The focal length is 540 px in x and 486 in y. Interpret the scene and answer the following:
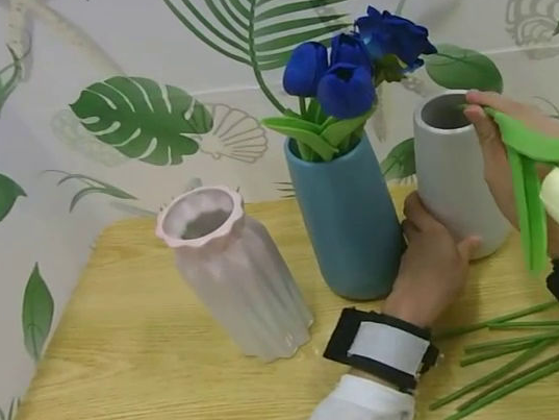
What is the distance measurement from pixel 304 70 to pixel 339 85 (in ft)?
0.27

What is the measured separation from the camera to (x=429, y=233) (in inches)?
19.58

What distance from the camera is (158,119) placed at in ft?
2.04

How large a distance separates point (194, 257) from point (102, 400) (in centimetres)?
25.6

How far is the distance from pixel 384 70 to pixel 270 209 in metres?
0.34

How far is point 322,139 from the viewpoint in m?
0.38

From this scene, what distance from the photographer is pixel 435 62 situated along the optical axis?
1.708ft

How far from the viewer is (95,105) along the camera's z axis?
0.61 m

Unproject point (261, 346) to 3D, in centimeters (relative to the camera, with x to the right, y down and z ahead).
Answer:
(-1.5, 14.2, 53.8)

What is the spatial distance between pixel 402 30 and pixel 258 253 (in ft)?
0.75

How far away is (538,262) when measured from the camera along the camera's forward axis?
27.5 centimetres

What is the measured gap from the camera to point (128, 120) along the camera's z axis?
630mm

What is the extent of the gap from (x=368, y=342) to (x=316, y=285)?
0.18 meters

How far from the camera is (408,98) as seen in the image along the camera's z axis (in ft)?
1.86

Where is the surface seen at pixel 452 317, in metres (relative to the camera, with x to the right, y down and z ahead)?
(0.172, 0.120, 0.533)

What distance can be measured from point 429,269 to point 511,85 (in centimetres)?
24.1

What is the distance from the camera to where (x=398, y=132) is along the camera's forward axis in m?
0.60

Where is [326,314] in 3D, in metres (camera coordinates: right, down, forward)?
(0.051, 0.122, 0.583)
